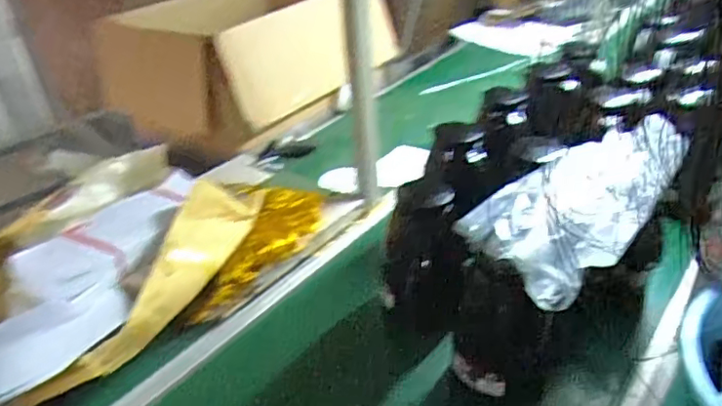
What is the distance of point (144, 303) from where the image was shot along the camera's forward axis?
0.818 m

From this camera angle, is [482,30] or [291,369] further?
[482,30]

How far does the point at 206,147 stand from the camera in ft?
4.977

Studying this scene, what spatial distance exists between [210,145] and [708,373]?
1.184 m

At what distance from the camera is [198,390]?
0.860 metres

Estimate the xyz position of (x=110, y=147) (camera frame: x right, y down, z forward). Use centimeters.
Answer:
(-105.4, -23.2, 247.5)

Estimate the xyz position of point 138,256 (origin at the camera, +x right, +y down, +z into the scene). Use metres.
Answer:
(-0.332, 0.079, 0.875)

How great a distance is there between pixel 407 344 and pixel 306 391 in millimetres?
169

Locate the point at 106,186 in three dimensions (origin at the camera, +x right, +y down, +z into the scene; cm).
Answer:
(-48.4, -3.1, 112.0)

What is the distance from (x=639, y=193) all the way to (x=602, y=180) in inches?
2.17

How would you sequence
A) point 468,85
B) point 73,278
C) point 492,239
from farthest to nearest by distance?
point 468,85 → point 73,278 → point 492,239

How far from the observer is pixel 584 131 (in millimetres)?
1115

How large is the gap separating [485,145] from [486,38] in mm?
1364

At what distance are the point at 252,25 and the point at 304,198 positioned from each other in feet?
1.637

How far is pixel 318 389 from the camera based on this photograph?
35.23 inches

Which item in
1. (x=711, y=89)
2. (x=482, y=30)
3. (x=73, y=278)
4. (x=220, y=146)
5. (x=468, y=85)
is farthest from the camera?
(x=482, y=30)

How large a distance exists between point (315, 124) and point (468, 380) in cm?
88.8

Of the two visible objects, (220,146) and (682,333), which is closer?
(682,333)

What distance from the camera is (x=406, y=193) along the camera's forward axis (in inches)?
33.95

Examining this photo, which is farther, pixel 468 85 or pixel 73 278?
pixel 468 85

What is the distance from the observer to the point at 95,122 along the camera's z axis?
2299 millimetres

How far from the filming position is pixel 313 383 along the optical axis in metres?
0.896

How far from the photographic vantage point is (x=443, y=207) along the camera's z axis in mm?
825
